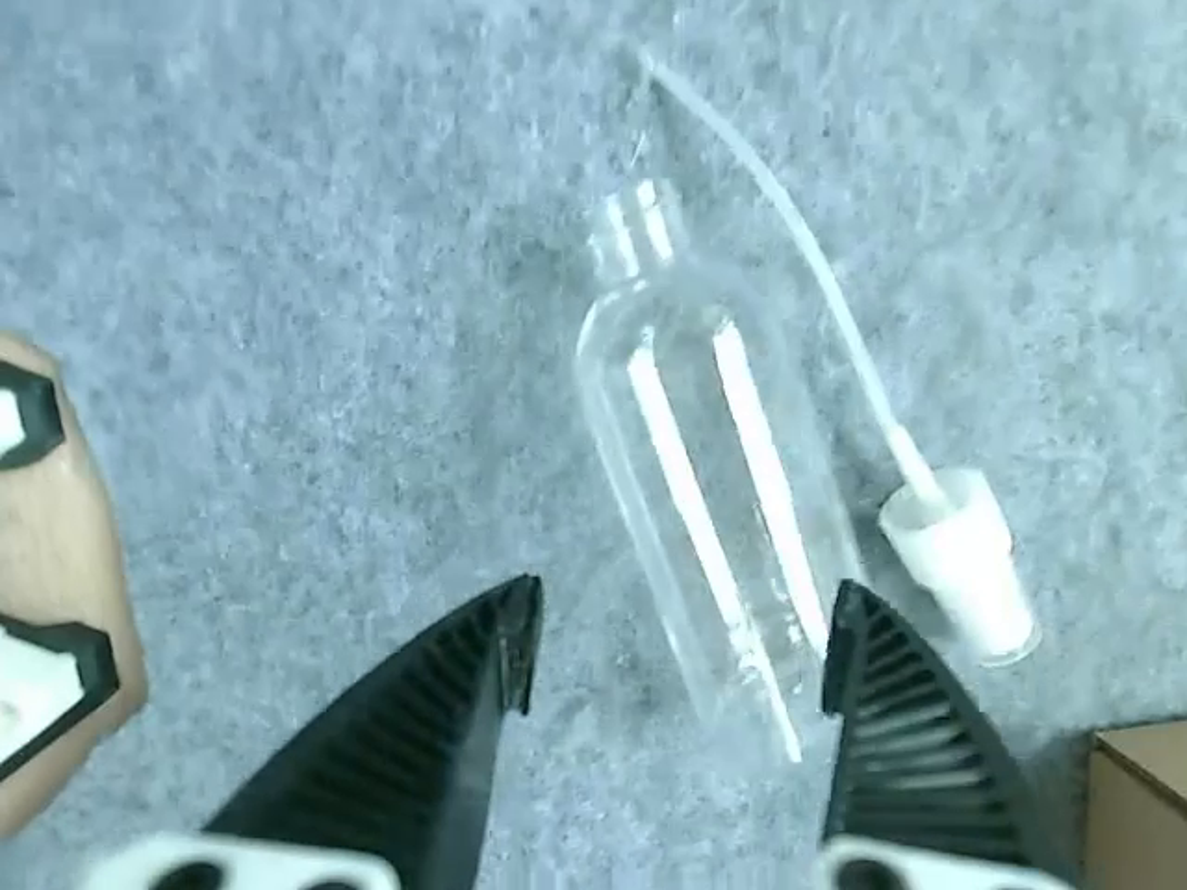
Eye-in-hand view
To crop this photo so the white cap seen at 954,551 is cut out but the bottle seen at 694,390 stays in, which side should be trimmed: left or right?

Right.

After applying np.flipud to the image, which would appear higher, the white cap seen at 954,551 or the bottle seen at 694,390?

The white cap.

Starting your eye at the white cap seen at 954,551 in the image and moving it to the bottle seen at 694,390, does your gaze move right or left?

Left.

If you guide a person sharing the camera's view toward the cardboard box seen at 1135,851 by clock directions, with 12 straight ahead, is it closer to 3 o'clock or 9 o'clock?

3 o'clock.

